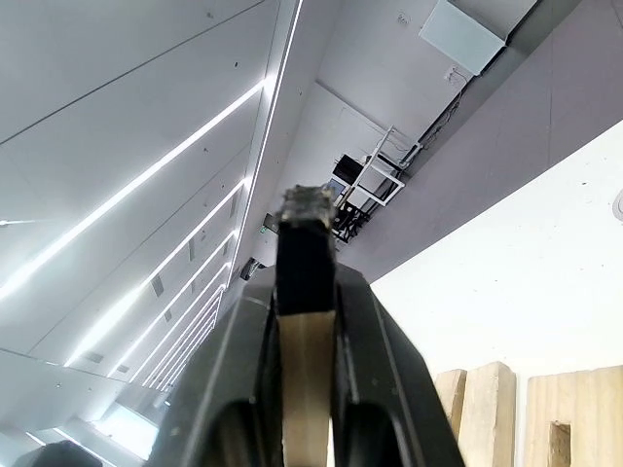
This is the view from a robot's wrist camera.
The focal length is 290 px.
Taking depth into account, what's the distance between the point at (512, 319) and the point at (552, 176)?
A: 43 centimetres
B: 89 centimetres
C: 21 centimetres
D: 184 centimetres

C

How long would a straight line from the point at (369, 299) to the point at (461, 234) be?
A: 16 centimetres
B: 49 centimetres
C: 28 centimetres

B

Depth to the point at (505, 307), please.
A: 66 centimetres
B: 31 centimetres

B

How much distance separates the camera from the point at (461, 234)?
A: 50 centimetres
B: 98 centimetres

A

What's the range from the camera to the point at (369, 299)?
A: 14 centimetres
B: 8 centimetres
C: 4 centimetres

B

